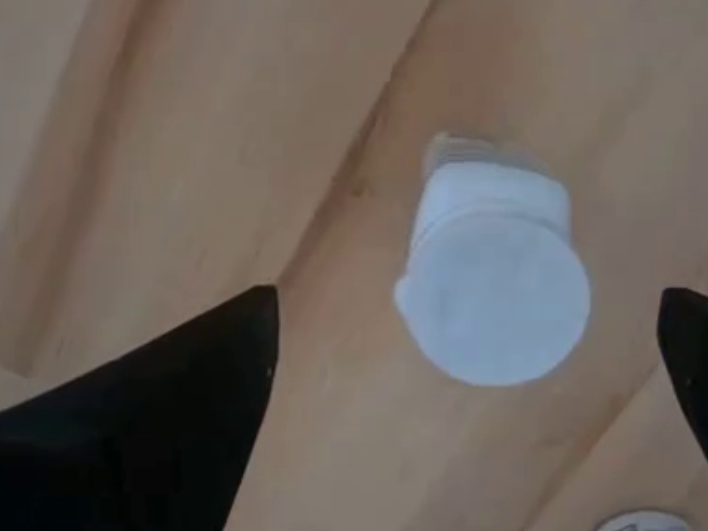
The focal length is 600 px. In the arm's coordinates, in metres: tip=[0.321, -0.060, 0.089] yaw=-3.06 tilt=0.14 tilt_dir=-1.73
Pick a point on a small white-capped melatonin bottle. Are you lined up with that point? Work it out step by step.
Small white-capped melatonin bottle: at (491, 279)
Going straight down, the gripper lands at: (470, 289)
Gap right in the picture ≈ 0.004 m
Gap up in the picture ≈ 0.003 m
Picture right, in the arm's axes = (cos(yaw), sin(yaw)) = (cos(-3.06), sin(-3.06)) = (-0.997, -0.082)
Picture up, in the arm's axes = (-sin(yaw), cos(yaw)) = (0.082, -0.997)
Move = gap right × picture right + gap up × picture up = 0.004 × (-0.997, -0.082) + 0.003 × (0.082, -0.997) = (-0.004, -0.003) m
Target = tip + move = (0.321, -0.060) + (-0.004, -0.003) = (0.317, -0.063) m
Distance to move = √((-0.004)² + (-0.003)²) = 0.005 m
Lined up (within 0.02 m)? 0.005 < 0.02, so yes
